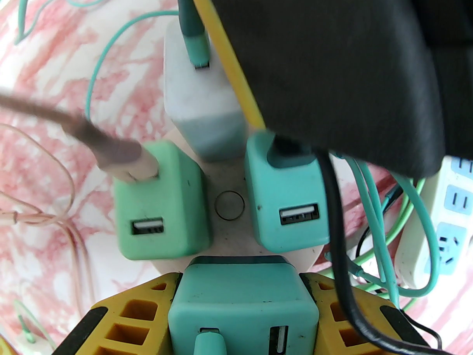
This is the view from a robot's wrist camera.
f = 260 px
If the green charger at (161, 214) gets towed away from the middle of the image, which side goes last, left or right? Answer in JSON.
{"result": "right"}
Turn this picture through a half turn: is the green charger at (161, 214) then on the left or right of it? Answer in JSON.
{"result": "right"}
